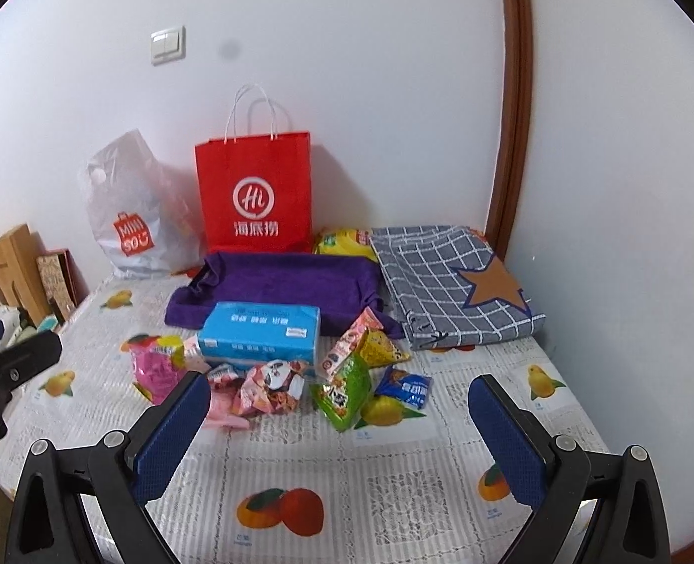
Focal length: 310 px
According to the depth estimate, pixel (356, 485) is 257 millimetres from the camera.
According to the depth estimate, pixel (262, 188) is 558 millimetres from the camera.
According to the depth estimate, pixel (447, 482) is 257 millimetres from the camera.
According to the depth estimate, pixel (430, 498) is 242 millimetres from the camera.
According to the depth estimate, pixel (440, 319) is 453 millimetres from the camera.
